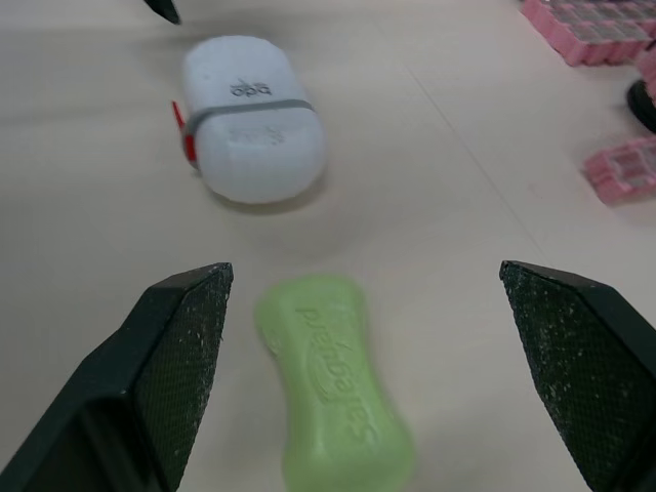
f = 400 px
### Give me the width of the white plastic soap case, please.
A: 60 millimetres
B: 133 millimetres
A

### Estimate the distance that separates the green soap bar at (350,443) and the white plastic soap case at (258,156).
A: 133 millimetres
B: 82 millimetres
A

